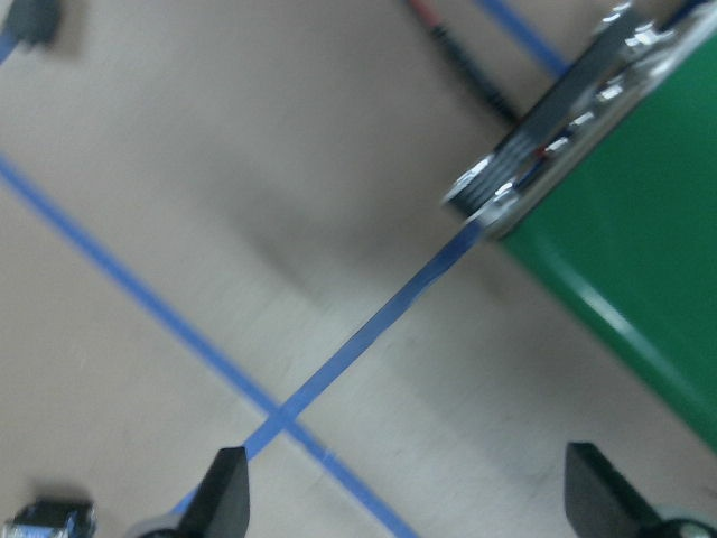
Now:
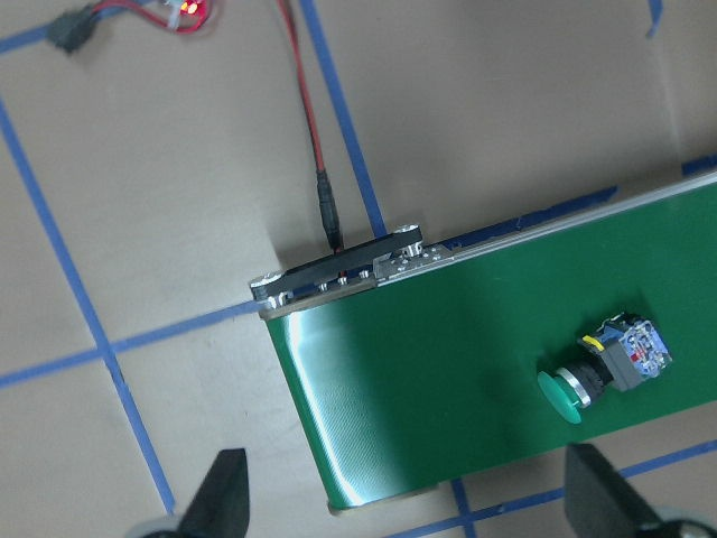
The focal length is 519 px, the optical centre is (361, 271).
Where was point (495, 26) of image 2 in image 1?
out of view
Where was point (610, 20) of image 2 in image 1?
out of view
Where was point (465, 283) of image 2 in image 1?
out of view
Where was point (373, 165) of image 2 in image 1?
out of view
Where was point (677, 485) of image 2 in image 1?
out of view
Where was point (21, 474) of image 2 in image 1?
out of view
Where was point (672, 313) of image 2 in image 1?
out of view
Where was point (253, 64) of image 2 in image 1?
out of view
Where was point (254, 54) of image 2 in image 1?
out of view
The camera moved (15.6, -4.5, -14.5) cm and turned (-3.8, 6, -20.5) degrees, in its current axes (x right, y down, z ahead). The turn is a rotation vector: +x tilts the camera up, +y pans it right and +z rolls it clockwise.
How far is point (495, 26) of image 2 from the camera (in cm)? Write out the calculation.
In image 1: out of view, so can't triangulate
Estimated depth: about 38.1 cm
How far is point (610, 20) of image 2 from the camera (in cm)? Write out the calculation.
In image 1: out of view, so can't triangulate
Estimated depth: about 38.3 cm
